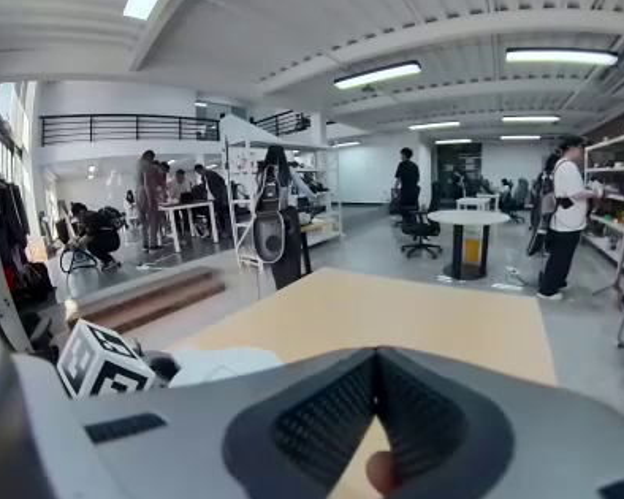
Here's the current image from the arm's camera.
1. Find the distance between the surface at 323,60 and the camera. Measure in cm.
From the lens, the surface at 323,60 is about 255.7 centimetres away.
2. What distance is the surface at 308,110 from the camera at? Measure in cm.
From the viewpoint of this photo, the surface at 308,110 is 424.4 centimetres away.
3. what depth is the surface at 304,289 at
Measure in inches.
The z-distance from the camera to the surface at 304,289 is 41.8 inches.
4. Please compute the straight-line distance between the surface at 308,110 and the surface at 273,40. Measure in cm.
Measured in 3D, the distance from the surface at 308,110 to the surface at 273,40 is 209.3 centimetres.
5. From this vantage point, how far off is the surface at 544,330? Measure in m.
From the viewpoint of this photo, the surface at 544,330 is 0.492 metres away.
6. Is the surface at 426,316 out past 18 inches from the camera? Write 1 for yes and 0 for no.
1
